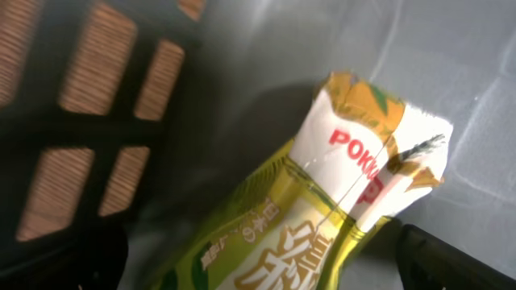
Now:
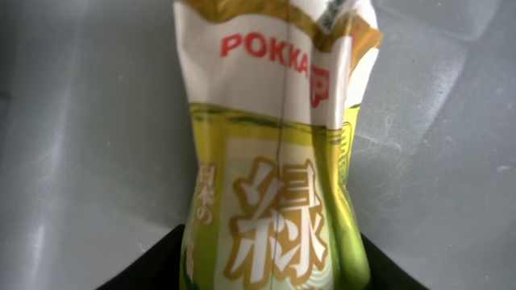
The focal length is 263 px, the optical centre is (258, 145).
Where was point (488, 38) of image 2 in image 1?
out of view
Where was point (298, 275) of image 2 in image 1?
out of view
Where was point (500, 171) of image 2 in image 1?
out of view
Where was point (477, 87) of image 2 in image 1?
out of view
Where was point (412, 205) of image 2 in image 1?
out of view
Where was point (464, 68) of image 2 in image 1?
out of view
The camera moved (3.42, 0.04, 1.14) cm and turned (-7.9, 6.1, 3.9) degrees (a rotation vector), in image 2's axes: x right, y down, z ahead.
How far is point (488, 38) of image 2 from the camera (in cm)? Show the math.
Same point in image 1: out of view, so can't triangulate
Depth ≈ 8.0 cm
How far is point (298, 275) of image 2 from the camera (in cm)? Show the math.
Same point in image 1: out of view, so can't triangulate
Depth ≈ 6.1 cm
